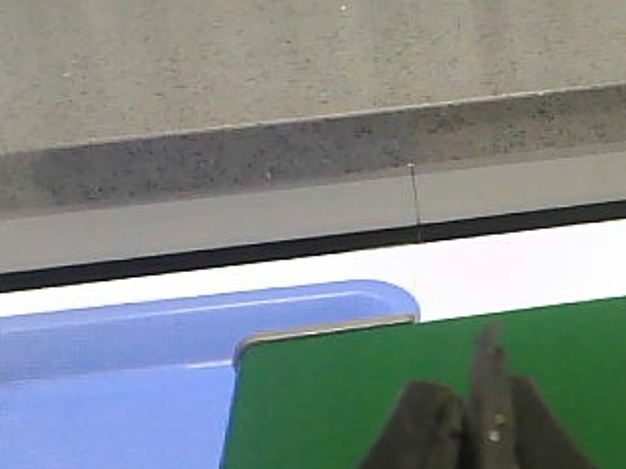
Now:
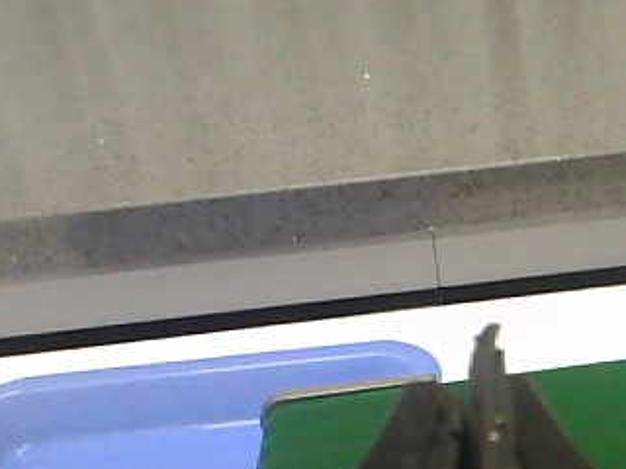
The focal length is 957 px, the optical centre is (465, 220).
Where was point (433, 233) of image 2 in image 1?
[412, 169]
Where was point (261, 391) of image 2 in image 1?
[233, 332]
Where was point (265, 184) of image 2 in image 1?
[236, 120]
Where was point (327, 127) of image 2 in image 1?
[301, 61]
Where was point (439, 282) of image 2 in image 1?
[417, 219]
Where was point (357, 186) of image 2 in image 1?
[331, 122]
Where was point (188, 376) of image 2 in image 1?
[159, 316]
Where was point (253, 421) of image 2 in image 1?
[225, 361]
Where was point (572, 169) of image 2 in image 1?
[554, 103]
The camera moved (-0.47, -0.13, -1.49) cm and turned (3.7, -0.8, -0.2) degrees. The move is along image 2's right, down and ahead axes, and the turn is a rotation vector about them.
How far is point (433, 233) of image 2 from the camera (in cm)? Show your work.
In image 1: (412, 169)
Lens distortion: small
With the camera's turn undone = (412, 169) rotated by (-3.7, 0.8, 0.2) degrees = (426, 231)
Disparity in x = 426 − 433 = -7 px, too small to triangulate
Depth ≈ 60.8 cm
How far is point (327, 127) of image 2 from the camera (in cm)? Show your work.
In image 1: (301, 61)
Lens distortion: small
With the camera's turn undone = (301, 61) rotated by (-3.7, 0.8, 0.2) degrees = (317, 124)
Disparity in x = 317 − 327 = -10 px
Pixels from centre = 317 − 465 = -148 px
Depth = (focal length × move right − pixels from centre × move ahead) / disparity = (957 × (-0.47) − (-148) × (-1.49)) / (-10) = (-449.79 − 220.52) / (-10) = -670.31 / (-10) = 67.0 cm
